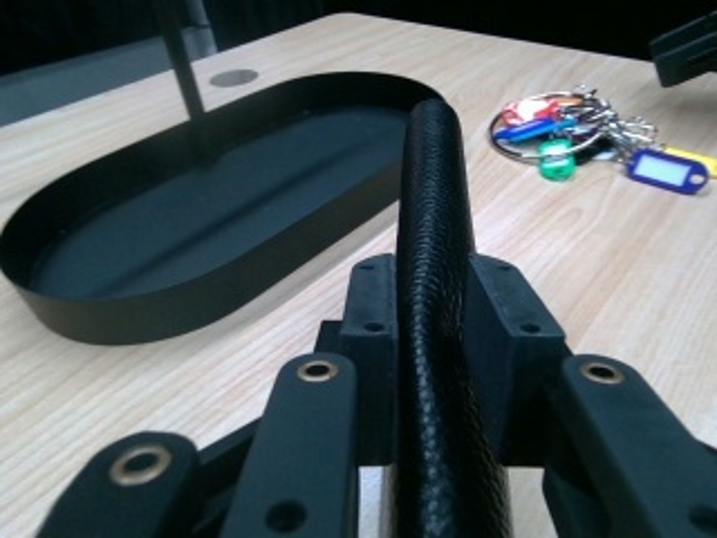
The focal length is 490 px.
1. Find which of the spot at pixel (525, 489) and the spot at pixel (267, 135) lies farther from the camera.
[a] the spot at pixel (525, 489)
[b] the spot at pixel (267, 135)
b
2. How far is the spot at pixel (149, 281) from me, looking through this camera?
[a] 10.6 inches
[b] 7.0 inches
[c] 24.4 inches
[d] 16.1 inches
a
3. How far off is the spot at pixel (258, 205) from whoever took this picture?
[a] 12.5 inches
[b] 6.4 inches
a
